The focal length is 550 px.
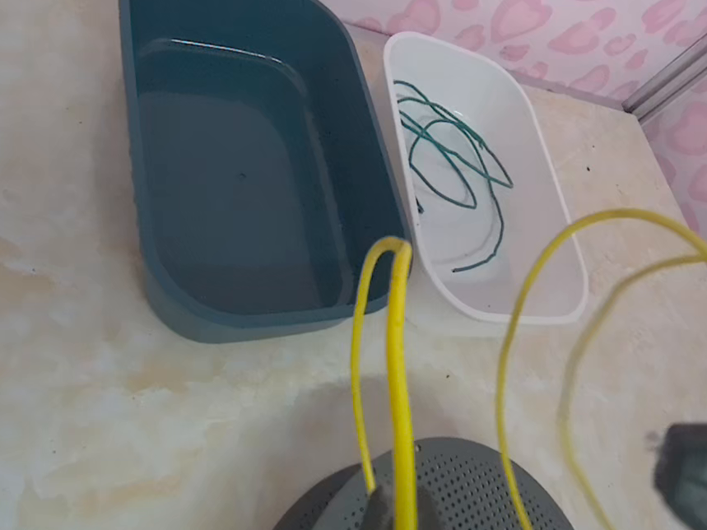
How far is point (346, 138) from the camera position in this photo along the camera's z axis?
411 millimetres

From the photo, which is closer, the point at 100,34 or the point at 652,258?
the point at 100,34

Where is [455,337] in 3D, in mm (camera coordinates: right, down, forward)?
(81, 51, 431)

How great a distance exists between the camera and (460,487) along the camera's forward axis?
1.009ft

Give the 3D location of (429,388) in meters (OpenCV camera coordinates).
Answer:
(0.056, 0.080, 0.402)

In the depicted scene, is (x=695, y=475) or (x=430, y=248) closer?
(x=695, y=475)

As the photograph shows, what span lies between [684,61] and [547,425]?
548 millimetres

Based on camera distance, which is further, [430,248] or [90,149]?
[430,248]

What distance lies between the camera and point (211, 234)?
0.367m

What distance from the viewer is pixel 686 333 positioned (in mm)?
580

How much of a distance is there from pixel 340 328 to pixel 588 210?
0.348m

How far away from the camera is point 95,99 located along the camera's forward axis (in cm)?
37.2

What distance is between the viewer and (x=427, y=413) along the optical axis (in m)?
0.394

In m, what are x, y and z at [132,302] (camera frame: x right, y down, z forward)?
(-0.125, 0.018, 0.333)

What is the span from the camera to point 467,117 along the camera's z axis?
53.1cm

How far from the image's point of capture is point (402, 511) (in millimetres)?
88

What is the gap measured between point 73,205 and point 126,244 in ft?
0.120

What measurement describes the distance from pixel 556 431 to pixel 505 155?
0.760 feet

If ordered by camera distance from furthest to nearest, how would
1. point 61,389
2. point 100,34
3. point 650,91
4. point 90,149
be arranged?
point 650,91 > point 100,34 > point 90,149 > point 61,389

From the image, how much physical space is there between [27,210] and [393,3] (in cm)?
38.2

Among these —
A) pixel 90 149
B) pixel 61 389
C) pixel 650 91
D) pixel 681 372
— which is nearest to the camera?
pixel 61 389

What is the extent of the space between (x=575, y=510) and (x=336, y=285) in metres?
0.240

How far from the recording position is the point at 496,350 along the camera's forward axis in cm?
44.6
